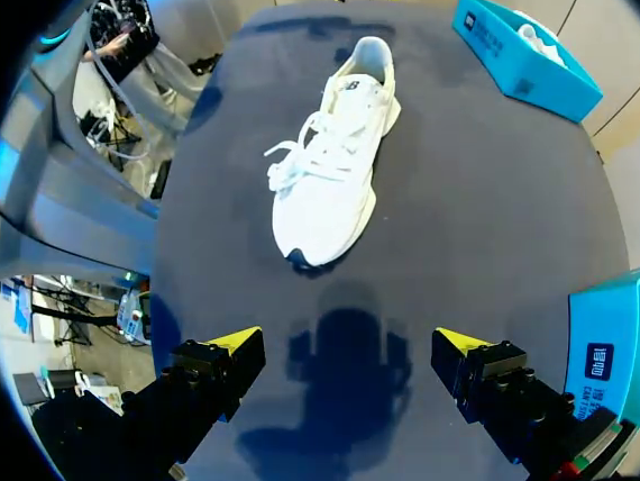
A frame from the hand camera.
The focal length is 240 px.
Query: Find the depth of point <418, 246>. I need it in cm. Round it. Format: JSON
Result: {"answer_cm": 26}
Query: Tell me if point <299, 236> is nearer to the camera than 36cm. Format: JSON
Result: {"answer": true}
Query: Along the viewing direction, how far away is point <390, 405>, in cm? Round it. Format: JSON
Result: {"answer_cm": 21}
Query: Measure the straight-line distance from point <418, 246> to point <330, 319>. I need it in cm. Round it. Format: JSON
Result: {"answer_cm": 13}
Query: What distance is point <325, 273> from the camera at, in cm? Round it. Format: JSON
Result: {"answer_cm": 26}
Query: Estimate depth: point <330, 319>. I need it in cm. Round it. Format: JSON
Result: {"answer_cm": 25}
